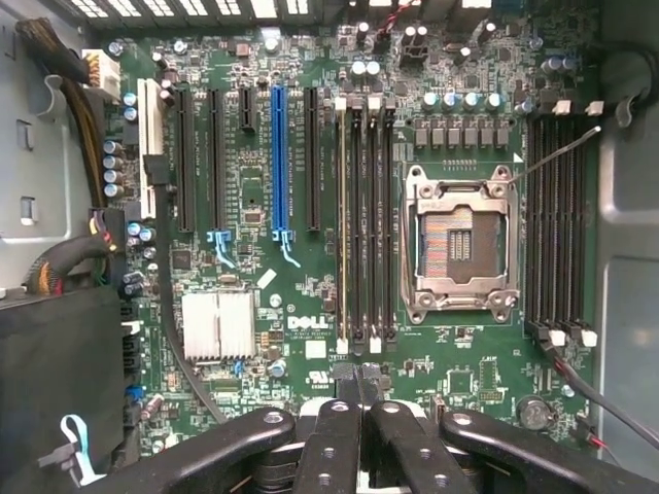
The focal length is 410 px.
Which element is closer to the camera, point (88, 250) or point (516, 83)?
point (88, 250)

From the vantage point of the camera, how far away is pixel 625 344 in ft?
0.81

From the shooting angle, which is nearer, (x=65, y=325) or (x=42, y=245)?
(x=65, y=325)

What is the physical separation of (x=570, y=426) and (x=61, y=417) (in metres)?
0.31

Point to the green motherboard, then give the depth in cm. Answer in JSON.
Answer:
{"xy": [310, 206], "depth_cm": 26.2}

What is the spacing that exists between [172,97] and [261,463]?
23.5 cm

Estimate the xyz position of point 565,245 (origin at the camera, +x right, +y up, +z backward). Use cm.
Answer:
(15.5, 0.4, -26.3)

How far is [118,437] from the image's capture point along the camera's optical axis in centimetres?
24.3

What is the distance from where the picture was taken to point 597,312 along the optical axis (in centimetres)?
26.5

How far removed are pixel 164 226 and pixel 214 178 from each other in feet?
0.15

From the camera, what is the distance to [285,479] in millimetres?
95

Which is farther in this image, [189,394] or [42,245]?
[189,394]

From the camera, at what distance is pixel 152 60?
0.848ft

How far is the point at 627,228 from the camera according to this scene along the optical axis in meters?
0.24

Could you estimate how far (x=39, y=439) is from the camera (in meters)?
0.18

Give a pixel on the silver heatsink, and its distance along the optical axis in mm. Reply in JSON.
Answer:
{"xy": [218, 325], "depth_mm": 263}

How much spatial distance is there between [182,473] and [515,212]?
0.25 metres

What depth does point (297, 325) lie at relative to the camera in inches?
10.59

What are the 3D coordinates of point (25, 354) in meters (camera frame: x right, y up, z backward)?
(-0.128, -0.043, -0.169)
